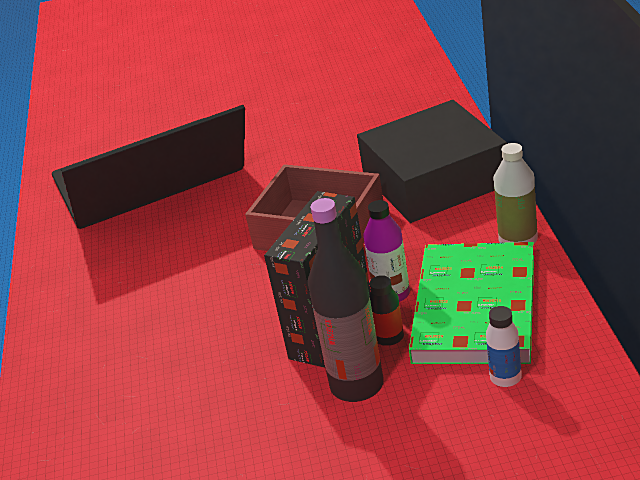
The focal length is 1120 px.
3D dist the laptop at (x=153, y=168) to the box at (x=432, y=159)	0.48 m
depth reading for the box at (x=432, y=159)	1.83 m
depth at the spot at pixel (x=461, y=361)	1.55 m
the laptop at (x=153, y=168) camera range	1.92 m
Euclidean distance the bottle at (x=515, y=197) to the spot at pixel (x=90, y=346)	0.68 m
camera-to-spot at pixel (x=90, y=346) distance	1.72 m
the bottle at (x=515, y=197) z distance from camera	1.68 m
